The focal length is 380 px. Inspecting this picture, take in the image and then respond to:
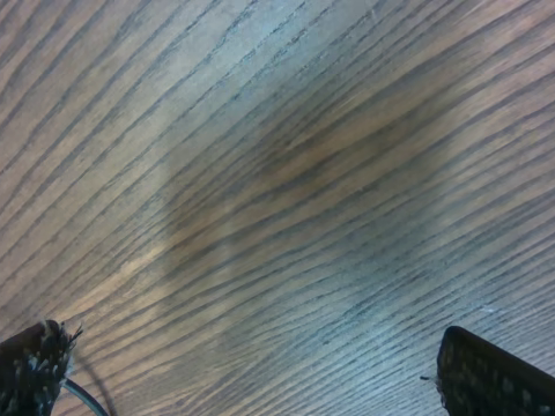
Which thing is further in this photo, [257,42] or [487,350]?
[257,42]

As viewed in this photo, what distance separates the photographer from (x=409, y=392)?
0.579 ft

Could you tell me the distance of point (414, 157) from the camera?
0.481 ft

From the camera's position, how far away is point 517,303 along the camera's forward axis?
160 mm

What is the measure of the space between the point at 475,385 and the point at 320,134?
9.6cm

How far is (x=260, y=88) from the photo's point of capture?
144 millimetres

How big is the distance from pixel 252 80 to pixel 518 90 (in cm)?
9.6

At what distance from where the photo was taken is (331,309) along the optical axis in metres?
0.168

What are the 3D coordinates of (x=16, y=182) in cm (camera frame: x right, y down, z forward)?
(-11.9, -1.2, 16.4)

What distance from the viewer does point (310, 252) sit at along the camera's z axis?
16.1cm

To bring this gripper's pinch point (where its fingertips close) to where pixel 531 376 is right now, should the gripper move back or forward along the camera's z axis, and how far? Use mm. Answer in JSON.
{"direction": "back", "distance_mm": 24}

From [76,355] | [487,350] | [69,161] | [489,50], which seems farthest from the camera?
[76,355]

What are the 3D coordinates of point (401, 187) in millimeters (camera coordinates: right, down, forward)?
(49, -8, 150)

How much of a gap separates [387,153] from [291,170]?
38mm

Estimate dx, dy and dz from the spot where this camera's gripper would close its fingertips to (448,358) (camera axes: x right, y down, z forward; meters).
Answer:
(0.047, 0.003, 0.000)

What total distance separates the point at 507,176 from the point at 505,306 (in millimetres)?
56

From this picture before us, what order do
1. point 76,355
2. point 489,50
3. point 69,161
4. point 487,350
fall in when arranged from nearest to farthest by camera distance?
point 487,350, point 489,50, point 69,161, point 76,355

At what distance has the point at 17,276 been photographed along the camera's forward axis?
0.584 feet

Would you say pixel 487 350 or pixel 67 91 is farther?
pixel 67 91

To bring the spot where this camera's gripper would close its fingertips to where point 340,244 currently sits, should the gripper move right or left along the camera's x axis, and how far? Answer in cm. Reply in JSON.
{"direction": "right", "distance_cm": 3.1}

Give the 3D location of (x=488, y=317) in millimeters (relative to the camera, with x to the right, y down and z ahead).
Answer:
(89, 46, 163)

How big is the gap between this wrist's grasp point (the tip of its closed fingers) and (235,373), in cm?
10.0

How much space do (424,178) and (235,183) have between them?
0.075 meters

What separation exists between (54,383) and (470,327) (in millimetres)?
157

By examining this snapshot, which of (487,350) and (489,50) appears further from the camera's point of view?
(489,50)

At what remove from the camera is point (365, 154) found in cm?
14.8

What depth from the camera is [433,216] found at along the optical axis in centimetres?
15.2
